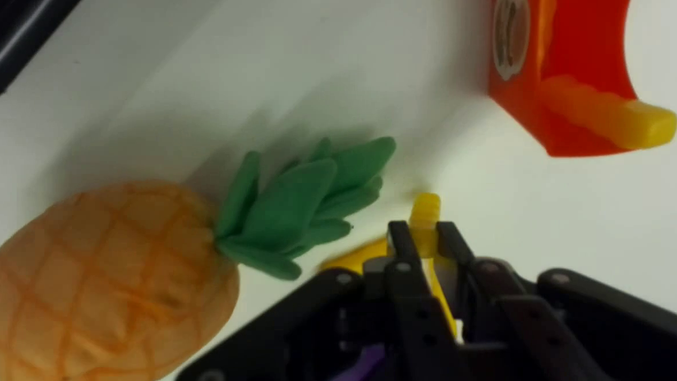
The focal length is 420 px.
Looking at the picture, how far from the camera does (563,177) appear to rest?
0.707 feet

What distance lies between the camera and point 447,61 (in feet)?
0.62

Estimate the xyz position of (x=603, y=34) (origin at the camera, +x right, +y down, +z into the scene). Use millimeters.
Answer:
(94, -55, 151)

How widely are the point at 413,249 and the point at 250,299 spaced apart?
0.415 ft

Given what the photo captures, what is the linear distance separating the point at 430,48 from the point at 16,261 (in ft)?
0.60

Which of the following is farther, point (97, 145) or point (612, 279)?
point (612, 279)

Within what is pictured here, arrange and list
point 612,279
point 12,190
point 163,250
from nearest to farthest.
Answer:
point 163,250, point 12,190, point 612,279

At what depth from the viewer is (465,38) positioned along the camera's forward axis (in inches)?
7.33

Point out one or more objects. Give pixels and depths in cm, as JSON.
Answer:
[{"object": "red-orange carton", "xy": [589, 47], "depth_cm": 15.6}, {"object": "yellow stick", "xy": [425, 223], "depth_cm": 17.0}, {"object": "toy pineapple", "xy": [108, 289], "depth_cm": 14.4}]

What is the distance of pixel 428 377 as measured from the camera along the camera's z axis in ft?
0.25

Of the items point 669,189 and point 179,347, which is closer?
point 179,347

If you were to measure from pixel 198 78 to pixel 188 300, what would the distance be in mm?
96

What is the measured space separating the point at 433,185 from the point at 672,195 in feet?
0.42

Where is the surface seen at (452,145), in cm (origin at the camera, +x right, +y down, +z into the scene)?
(5.6, -2.2, 20.5)

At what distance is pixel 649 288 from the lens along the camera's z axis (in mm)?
247

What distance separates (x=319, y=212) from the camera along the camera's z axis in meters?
0.17

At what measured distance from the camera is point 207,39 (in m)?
0.18

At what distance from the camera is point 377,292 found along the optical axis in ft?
0.40
